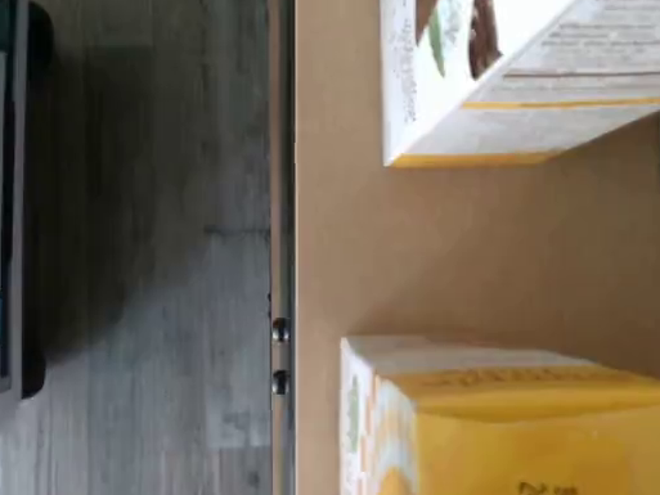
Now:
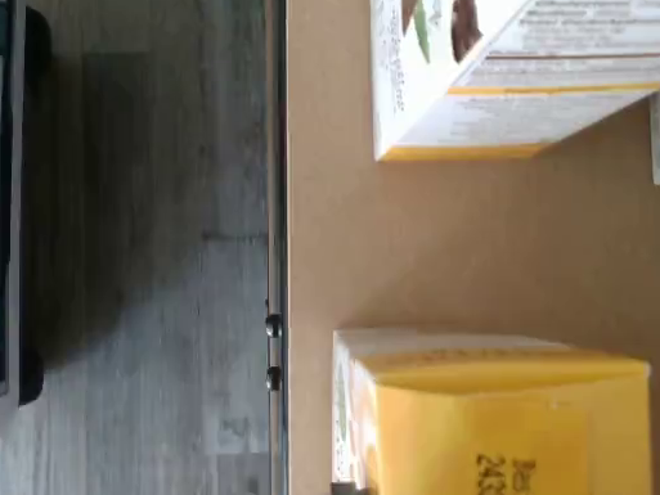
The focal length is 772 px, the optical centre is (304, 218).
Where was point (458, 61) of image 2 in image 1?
[475, 77]
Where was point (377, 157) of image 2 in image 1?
[386, 163]
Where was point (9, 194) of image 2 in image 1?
[12, 190]
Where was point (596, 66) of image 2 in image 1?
[614, 83]
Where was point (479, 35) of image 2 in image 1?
[498, 54]
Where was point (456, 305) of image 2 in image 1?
[464, 312]
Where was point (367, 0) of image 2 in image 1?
[376, 5]
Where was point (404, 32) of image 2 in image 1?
[417, 42]
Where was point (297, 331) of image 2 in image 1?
[305, 337]
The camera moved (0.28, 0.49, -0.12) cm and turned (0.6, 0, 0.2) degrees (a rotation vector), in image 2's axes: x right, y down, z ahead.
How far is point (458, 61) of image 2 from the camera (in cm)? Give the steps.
Same point in image 1: (475, 77)
Lens distortion: small
Corrected for the turn = (475, 77) rotated by (-0.6, 0, -0.2) degrees = (474, 85)
Parallax in y = 85 − 61 = 24 px
Pixels from centre = 85 − 218 = -133 px
Depth = (focal length × move down − pixels from centre × move ahead) ÷ parallax = (772 × 0.49 − (-133) × (-0.12)) ÷ 24 = (378.28 − 15.96) ÷ 24 = 362.32 ÷ 24 = 15.1 cm
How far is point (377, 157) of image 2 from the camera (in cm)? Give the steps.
Same point in image 1: (386, 163)
Lens distortion: small
Corrected for the turn = (386, 163) rotated by (-0.6, 0, -0.2) degrees = (386, 171)
Parallax in y = 171 − 157 = 14 px
Pixels from centre = 171 − 218 = -47 px
Depth = (focal length × move down − pixels from centre × move ahead) ÷ parallax = (772 × 0.49 − (-47) × (-0.12)) ÷ 14 = (378.28 − 5.64) ÷ 14 = 372.64 ÷ 14 = 26.6 cm
